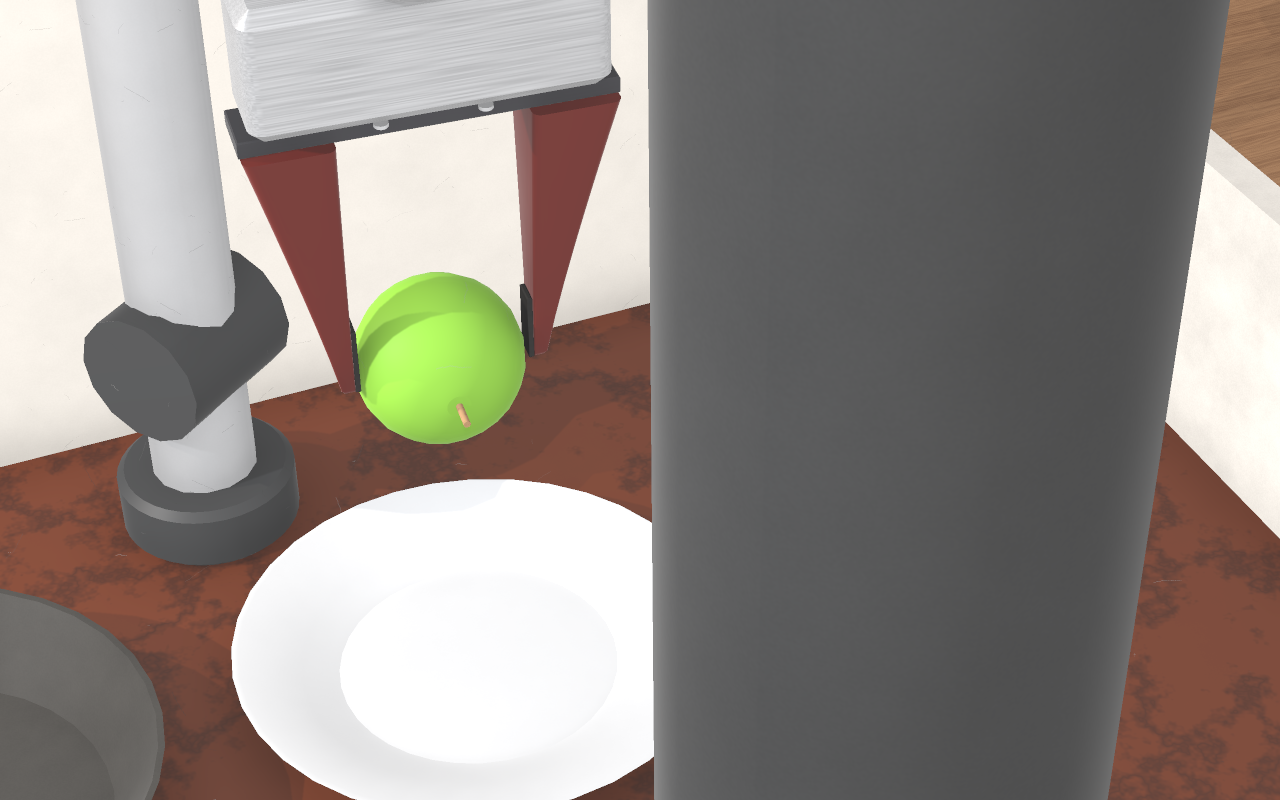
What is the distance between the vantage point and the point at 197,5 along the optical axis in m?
1.067

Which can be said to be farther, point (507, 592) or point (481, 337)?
point (507, 592)

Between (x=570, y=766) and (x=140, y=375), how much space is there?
0.279 metres

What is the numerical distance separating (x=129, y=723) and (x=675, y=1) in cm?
83.3

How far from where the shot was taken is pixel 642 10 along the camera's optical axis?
1.272 m

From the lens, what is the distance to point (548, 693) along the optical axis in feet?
3.711

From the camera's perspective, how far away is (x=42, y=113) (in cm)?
116.6

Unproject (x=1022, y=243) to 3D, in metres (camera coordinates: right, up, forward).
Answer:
(0.049, 0.020, 0.305)

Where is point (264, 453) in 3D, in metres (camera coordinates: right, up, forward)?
(-0.191, -0.027, 1.225)

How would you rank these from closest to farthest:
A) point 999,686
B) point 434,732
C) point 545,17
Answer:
point 999,686 → point 545,17 → point 434,732

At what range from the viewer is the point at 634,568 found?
3.890 feet

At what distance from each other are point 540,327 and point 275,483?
410 millimetres

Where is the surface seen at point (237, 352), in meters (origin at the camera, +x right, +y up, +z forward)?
(-0.194, 0.023, 1.158)

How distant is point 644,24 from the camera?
127.7 centimetres

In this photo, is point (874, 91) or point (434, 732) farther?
point (434, 732)

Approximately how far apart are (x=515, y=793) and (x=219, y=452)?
0.810 ft

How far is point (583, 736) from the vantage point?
1106 mm

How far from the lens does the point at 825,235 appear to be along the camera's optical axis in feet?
1.014

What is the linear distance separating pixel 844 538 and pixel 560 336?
1.030m

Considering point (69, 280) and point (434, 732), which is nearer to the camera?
point (434, 732)

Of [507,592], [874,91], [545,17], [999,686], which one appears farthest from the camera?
[507,592]

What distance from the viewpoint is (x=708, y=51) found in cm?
30.7

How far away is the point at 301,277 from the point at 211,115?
34.1 cm
